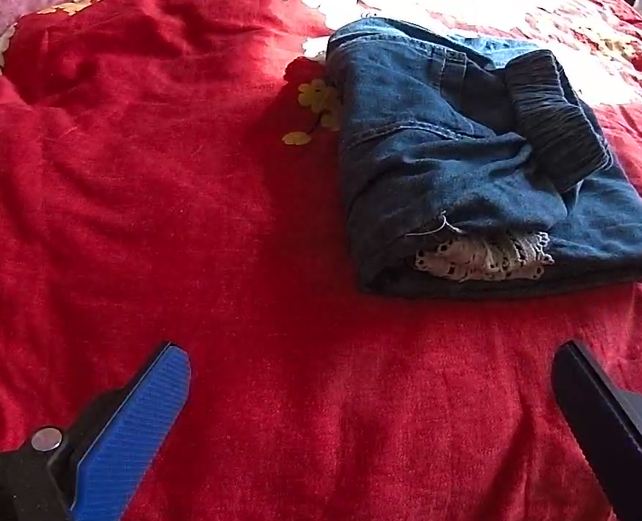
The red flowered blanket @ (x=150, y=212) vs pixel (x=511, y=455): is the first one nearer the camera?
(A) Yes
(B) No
(B) No
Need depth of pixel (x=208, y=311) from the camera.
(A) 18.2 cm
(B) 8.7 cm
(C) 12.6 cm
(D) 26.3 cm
(A) 18.2 cm
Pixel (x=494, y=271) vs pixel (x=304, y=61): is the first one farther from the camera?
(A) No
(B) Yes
(A) No
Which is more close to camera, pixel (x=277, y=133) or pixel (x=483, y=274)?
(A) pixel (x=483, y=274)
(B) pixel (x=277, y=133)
(A) pixel (x=483, y=274)
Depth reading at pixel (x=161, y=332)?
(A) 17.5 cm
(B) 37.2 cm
(A) 17.5 cm
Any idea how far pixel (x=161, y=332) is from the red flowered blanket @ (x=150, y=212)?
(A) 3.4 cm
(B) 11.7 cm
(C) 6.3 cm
(C) 6.3 cm
